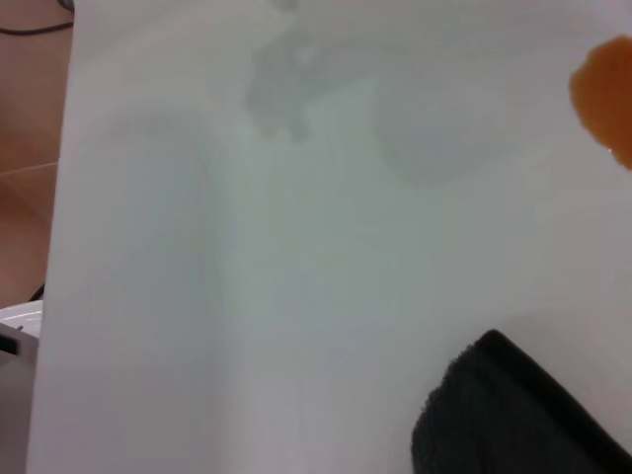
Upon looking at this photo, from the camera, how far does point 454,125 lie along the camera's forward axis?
0.853 ft

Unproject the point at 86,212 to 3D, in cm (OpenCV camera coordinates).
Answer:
(-10.5, -1.1, 26.7)

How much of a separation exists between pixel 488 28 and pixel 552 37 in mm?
28

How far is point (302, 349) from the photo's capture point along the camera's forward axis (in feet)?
0.752

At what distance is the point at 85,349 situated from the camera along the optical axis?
0.242 m

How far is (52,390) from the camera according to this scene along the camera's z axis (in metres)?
0.237

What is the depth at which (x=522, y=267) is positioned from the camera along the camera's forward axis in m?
0.230

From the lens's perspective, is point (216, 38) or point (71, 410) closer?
point (71, 410)

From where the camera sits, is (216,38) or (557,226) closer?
(557,226)

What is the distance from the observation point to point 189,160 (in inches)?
10.70

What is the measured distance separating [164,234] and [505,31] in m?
0.178

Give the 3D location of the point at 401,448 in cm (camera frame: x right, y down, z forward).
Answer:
(2.8, 7.4, 21.2)

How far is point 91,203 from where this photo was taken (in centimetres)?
26.9

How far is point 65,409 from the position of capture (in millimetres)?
234

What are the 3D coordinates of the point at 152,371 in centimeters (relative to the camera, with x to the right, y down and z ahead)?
(-6.6, 5.2, 23.4)

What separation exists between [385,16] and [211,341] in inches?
6.76

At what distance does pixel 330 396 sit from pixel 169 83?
0.168 metres

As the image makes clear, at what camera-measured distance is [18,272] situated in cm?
144.6

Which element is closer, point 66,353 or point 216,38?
point 66,353

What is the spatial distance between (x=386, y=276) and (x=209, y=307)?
7.2 centimetres

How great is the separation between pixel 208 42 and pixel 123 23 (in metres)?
0.049
